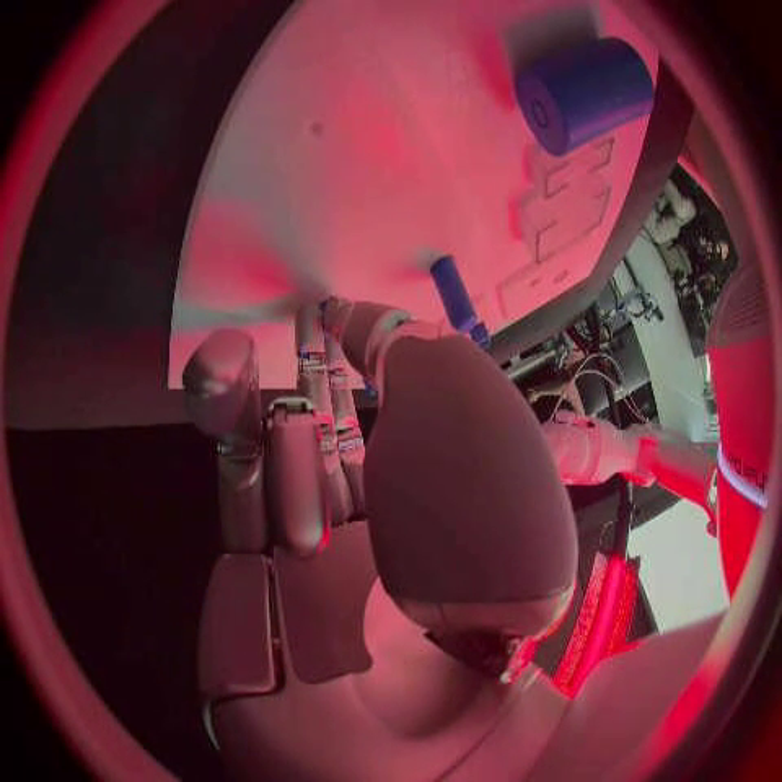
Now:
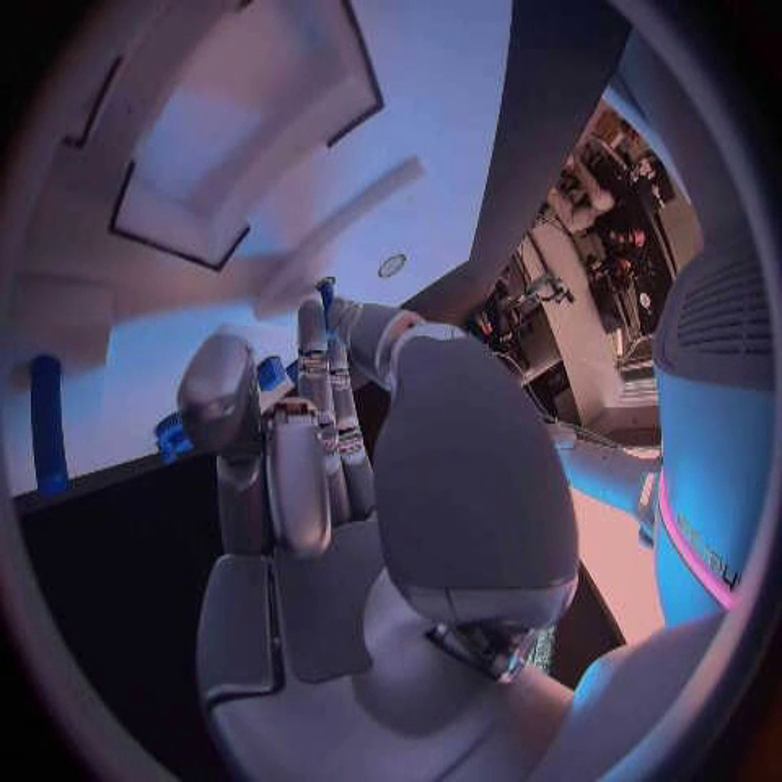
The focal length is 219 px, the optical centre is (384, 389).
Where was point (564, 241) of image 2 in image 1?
[652, 253]
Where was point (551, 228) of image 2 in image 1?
[640, 240]
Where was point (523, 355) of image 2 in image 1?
[615, 372]
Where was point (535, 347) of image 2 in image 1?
[625, 365]
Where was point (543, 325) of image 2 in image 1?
[633, 342]
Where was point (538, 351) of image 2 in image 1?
[628, 369]
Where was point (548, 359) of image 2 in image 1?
[637, 378]
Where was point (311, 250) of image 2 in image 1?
[541, 266]
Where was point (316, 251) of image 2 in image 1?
[543, 267]
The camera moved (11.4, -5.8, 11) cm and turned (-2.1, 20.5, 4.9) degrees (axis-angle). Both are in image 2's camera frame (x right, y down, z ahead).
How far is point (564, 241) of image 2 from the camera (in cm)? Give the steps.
In image 1: (652, 253)
Lens distortion: too large to triangulate
Depth ≈ 181.0 cm
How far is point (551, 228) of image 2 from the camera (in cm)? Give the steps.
In image 1: (640, 240)
Lens distortion: too large to triangulate
Depth ≈ 187.2 cm
